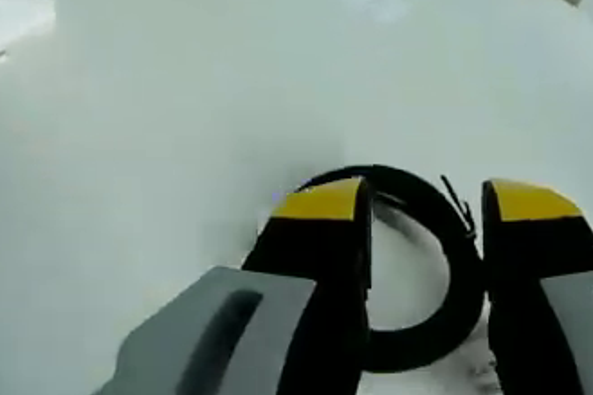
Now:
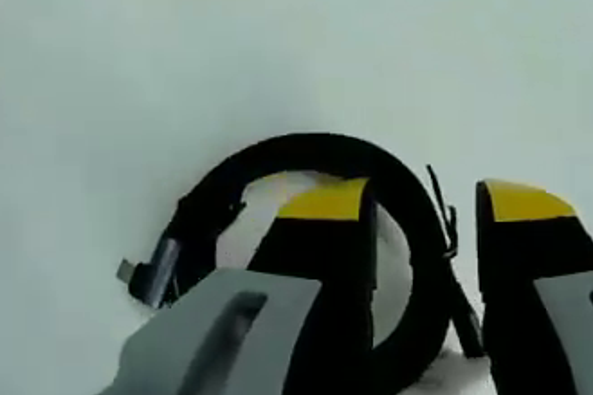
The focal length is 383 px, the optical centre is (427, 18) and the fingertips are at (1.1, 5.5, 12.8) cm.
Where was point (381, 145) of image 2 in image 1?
[398, 167]
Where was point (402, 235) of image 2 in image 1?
[432, 236]
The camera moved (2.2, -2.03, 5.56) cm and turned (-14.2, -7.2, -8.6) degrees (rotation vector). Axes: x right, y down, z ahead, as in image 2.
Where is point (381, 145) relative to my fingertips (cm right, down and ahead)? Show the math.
Same point in image 1: (398, 167)
Lens distortion: too large to triangulate
Depth: about 16.8 cm
Right of the camera: about -2.1 cm
Down from the camera: about 5.8 cm
Offset = (right, down, depth) - fingertips = (-2.1, 5.8, 16.8) - (1.1, 5.5, 12.8) = (-3.2, 0.3, 4.0) cm
Between the fingers? no
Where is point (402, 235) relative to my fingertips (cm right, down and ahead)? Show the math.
Same point in image 1: (432, 236)
Lens distortion: large, but it has little effect on this depth
Corrected for the turn = (432, 236) rotated by (14.2, 7.2, 8.6) degrees = (455, 127)
Shift in y = 127 - 235 = -108 px
Pixels from centre = 127 - 18 = 109 px
Depth = (focal length * move down - pixels from centre * move ahead) / shift = (383 * (-2.03) - 109 * 5.56) / (-108) = (-777.49 - 606.04) / (-108) = -1383.53 / (-108) = 12.8 cm
Right of the camera: about -0.9 cm
Down from the camera: about 8.2 cm
Offset = (right, down, depth) - fingertips = (-0.9, 8.2, 12.8) - (1.1, 5.5, 12.8) = (-2.0, 2.7, 0.0) cm
Between the fingers? no
